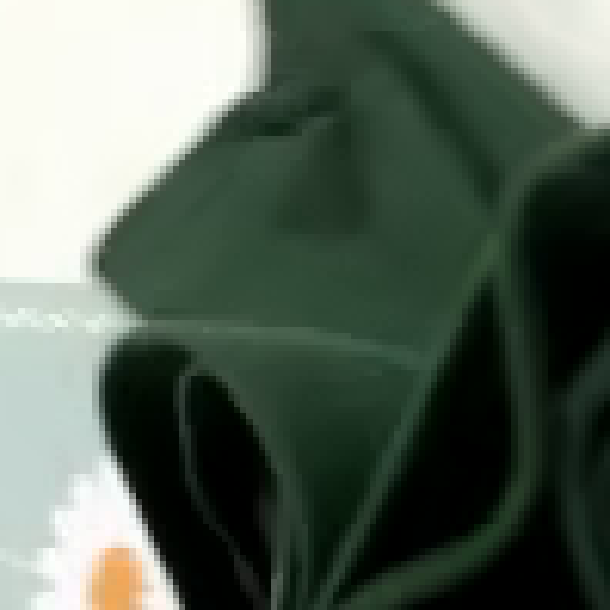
### Tell me the distance from the viewpoint to point 52,305.
~68.1 cm

### Is point 569,95 nearer the camera than point 33,465, or is it the reverse?
Point 569,95

### distance camera point 144,64
~66.5 cm

### What's the z-distance of point 298,46 from the camera?
~56.7 cm

### In this picture, how far from the camera is point 292,101?
~56.0 cm

### Let me know the depth of point 200,77.
~63.2 cm

